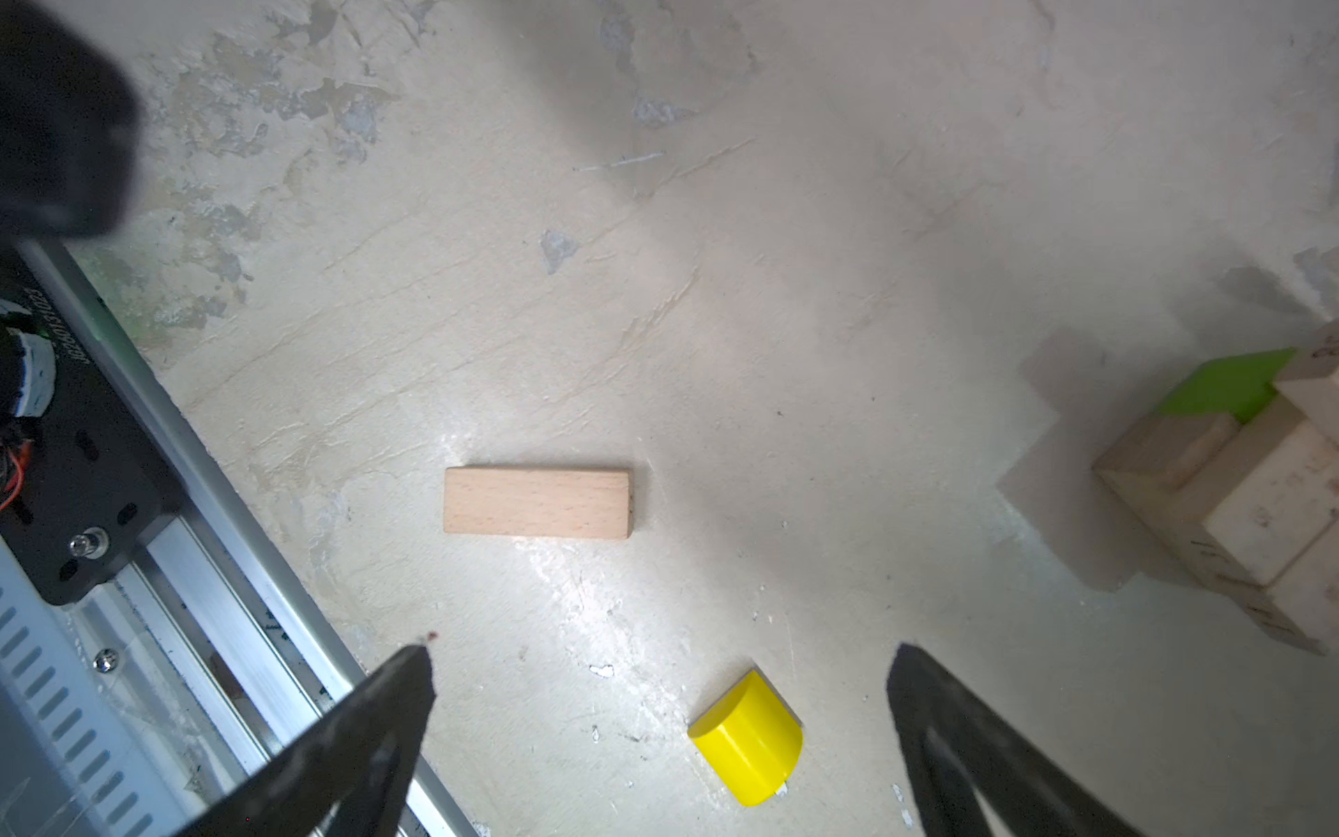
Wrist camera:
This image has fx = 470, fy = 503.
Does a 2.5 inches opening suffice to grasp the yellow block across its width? yes
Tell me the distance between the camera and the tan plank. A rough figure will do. 7 inches
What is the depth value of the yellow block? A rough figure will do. 7 inches
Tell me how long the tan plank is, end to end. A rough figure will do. 3 inches
